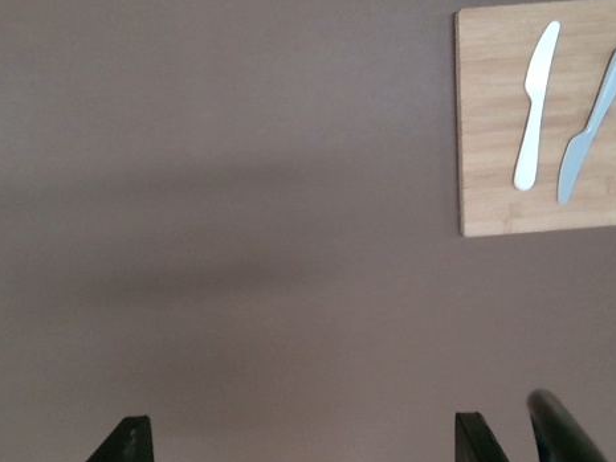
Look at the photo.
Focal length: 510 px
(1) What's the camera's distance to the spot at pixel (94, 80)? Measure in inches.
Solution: The spot at pixel (94, 80) sits about 21.4 in away.
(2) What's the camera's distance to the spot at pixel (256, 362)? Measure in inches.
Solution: The spot at pixel (256, 362) sits about 23.8 in away.
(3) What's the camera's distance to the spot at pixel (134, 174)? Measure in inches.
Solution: The spot at pixel (134, 174) sits about 22.1 in away.
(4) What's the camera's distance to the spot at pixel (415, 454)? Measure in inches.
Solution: The spot at pixel (415, 454) sits about 24.6 in away.
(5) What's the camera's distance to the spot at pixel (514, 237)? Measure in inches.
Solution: The spot at pixel (514, 237) sits about 22.2 in away.
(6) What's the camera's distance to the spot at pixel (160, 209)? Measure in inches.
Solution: The spot at pixel (160, 209) sits about 22.4 in away.
